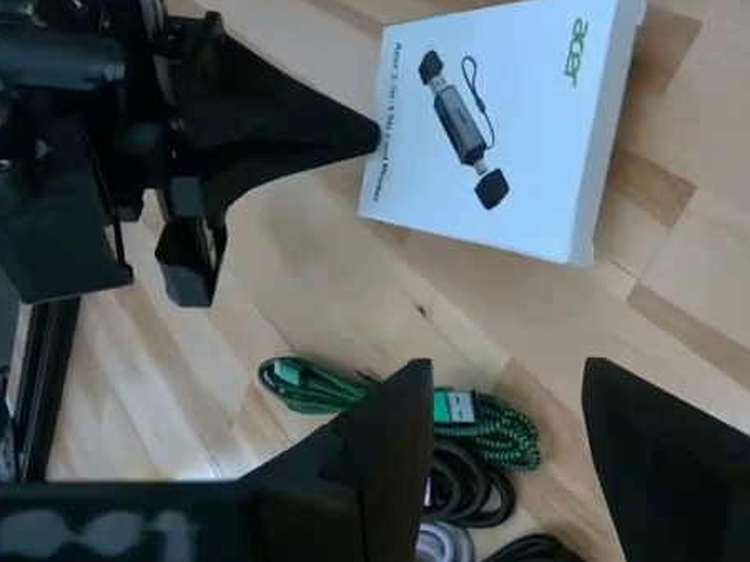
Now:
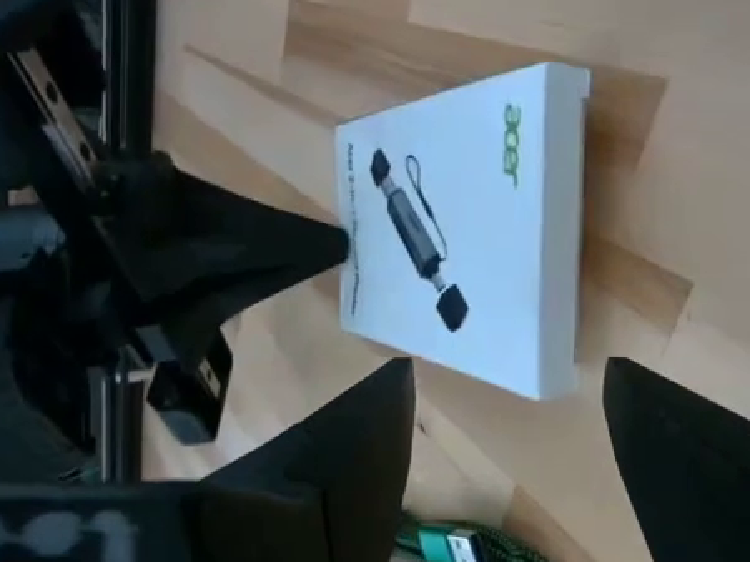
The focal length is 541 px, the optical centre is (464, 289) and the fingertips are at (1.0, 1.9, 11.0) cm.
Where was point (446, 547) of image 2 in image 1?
[444, 402]
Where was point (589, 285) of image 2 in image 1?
[611, 186]
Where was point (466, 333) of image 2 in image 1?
[502, 210]
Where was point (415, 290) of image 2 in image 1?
[453, 174]
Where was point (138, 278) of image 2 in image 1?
[186, 129]
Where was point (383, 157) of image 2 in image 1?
[435, 57]
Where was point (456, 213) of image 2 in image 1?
[510, 108]
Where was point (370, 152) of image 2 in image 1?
[420, 52]
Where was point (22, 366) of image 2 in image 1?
[98, 175]
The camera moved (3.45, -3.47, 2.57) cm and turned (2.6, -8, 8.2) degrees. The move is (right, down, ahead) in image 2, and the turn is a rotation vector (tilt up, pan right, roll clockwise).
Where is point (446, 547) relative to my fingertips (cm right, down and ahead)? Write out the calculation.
In image 1: (444, 402)
Lens distortion: small
Without the rotation = (444, 402) rotated by (-2.6, 8, -8.2) degrees = (538, 425)
Shift in y = 425 - 547 = -122 px
Pixels from centre = 425 - 289 = 136 px
Depth = (focal length * move down - pixels from centre * move ahead) / shift = (541 * (-3.47) - 136 * 2.57) / (-122) = (-1877.27 - 349.52) / (-122) = -2226.79 / (-122) = 18.3 cm
Right of the camera = (x - centre x) * depth / focal length = (446 - 464) * 18.3 / 541 = -0.6 cm
Down from the camera = (y - centre y) * depth / focal length = (547 - 289) * 18.3 / 541 = 8.7 cm
From the fingertips = (right, down, depth) - fingertips = (-0.6, 8.7, 18.3) - (1.0, 1.9, 11.0) = (-1.6, 6.8, 7.3) cm
Between the fingers? no
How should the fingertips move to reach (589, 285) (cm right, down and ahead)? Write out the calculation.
In image 1: (611, 186)
Lens distortion: small
Without the rotation = (611, 186) rotated by (-2.6, 8, -8.2) degrees = (678, 181)
Shift in y = 181 - 285 = -104 px
Pixels from centre = 181 - 289 = -108 px
Depth = (focal length * move down - pixels from centre * move ahead) / shift = (541 * (-3.47) - (-108) * 2.57) / (-104) = (-1877.27 - (-277.56)) / (-104) = -1599.71 / (-104) = 15.4 cm
Right of the camera = (x - centre x) * depth / focal length = (589 - 464) * 15.4 / 541 = 3.6 cm
Down from the camera = (y - centre y) * depth / focal length = (285 - 289) * 15.4 / 541 = -0.1 cm
From the fingertips = (right, down, depth) - fingertips = (3.6, -0.1, 15.4) - (1.0, 1.9, 11.0) = (2.6, -2.0, 4.4) cm
Between the fingers? no
